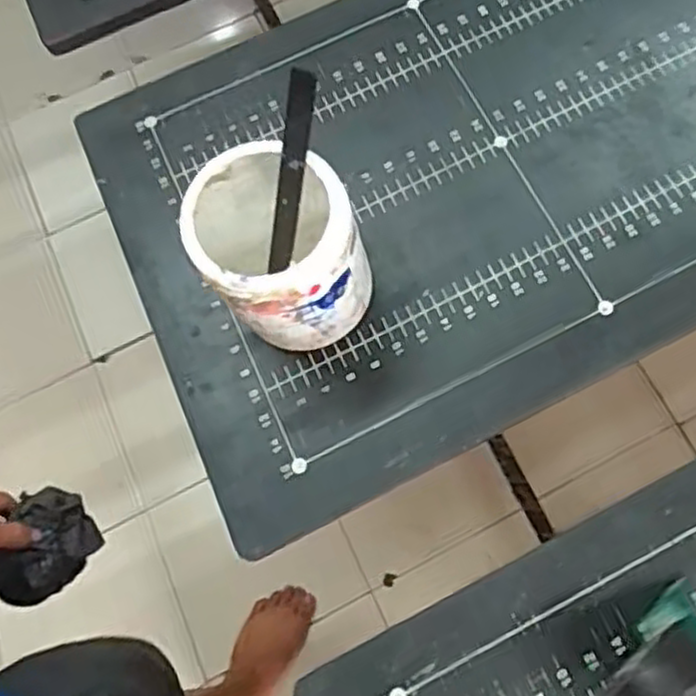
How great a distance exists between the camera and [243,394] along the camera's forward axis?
1.870 ft

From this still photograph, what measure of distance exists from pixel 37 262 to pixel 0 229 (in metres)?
0.11

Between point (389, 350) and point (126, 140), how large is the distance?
0.988ft

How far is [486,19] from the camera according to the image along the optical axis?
0.62m

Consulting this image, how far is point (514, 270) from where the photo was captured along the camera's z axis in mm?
560

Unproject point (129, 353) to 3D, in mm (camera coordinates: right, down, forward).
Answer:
(-441, 6, 1591)

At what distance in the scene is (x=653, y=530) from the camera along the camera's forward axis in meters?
0.50

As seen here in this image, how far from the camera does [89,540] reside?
2.453 ft

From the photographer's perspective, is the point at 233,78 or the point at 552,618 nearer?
the point at 552,618

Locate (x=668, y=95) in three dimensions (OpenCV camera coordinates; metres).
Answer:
(0.264, -0.208, 0.579)

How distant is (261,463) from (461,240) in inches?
8.77

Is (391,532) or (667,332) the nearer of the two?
(667,332)

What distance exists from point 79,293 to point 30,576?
1.19 m

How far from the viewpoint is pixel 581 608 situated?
1.635 ft

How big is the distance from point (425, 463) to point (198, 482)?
1.02 m

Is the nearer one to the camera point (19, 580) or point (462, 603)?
point (462, 603)

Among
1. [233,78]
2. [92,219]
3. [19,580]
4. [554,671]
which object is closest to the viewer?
[554,671]

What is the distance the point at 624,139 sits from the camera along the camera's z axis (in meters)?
0.58

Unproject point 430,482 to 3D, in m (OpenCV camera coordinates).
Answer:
(0.146, 0.230, 1.324)

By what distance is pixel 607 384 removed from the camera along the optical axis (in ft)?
4.25

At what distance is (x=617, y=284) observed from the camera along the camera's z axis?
21.49 inches

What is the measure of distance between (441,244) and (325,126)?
0.15 meters

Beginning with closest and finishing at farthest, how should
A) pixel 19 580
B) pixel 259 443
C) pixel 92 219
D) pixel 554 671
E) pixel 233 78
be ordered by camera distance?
pixel 554 671 → pixel 259 443 → pixel 233 78 → pixel 19 580 → pixel 92 219
